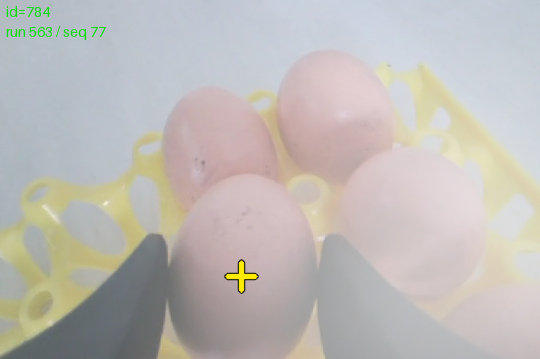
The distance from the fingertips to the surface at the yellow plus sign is 2.5 centimeters.
